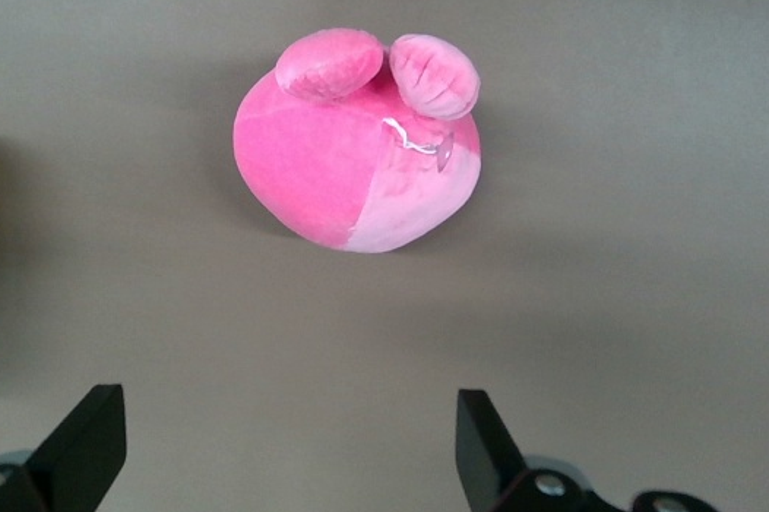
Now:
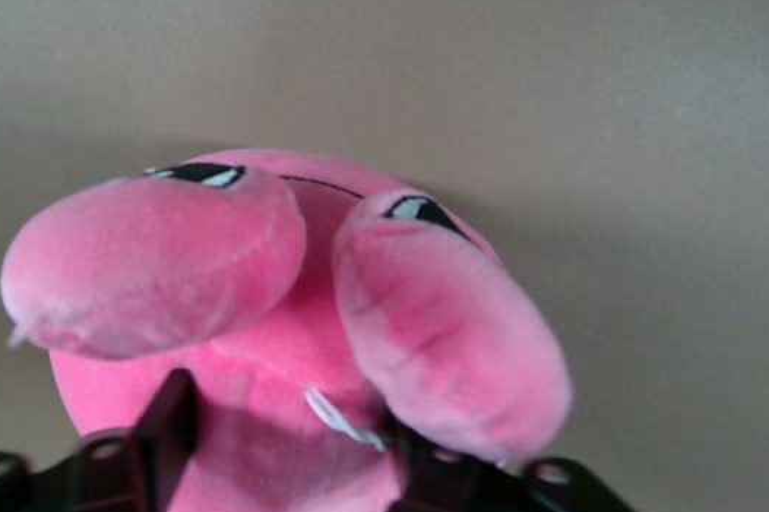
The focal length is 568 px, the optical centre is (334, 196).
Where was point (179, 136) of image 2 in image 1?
[278, 47]
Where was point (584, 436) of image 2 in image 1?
[519, 217]
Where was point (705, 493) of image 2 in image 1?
[592, 250]
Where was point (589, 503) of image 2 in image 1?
on the gripper
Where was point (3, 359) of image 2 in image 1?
[174, 187]
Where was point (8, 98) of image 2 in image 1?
[179, 29]
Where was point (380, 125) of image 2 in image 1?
[392, 35]
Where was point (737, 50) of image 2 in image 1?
out of view
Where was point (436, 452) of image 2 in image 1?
on the gripper
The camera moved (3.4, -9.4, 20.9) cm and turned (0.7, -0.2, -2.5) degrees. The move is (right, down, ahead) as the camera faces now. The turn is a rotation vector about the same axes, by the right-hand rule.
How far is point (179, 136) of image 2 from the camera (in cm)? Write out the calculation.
Match in image 1: (278, 47)
Lens distortion: small
With the camera's turn undone = (278, 47) rotated by (-0.7, 0.2, 2.5) degrees = (287, 52)
Shift in x = 287 - 179 = 108 px
Pixels from centre = 287 - 334 = -47 px
Depth = (focal length · move right - pixels from centre · move ahead) / shift = (568 · 3.4 - (-47) · 20.9) / 108 = (1931.2 - (-982.3)) / 108 = 2913.5 / 108 = 27.0 cm
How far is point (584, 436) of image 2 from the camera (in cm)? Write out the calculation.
Match in image 1: (519, 217)
Lens distortion: small
With the camera's turn undone = (519, 217) rotated by (-0.7, 0.2, 2.5) degrees = (520, 232)
Shift in y = 232 - 436 = -204 px
Pixels from centre = 232 - 196 = 36 px
Depth = (focal length · move down - pixels from centre · move ahead) / shift = (568 · (-9.4) - 36 · 20.9) / (-204) = (-5339.2 - 752.4) / (-204) = -6091.6 / (-204) = 29.9 cm
